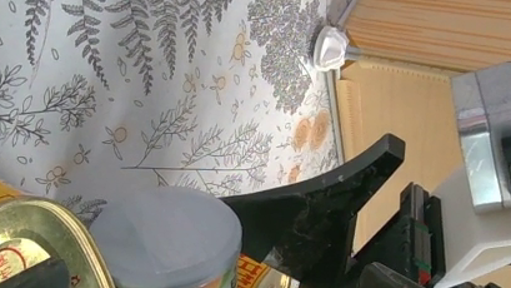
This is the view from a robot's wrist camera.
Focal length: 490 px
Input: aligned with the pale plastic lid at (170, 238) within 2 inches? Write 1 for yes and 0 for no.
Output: 0
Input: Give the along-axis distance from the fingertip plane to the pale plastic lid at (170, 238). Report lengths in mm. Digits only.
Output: 55
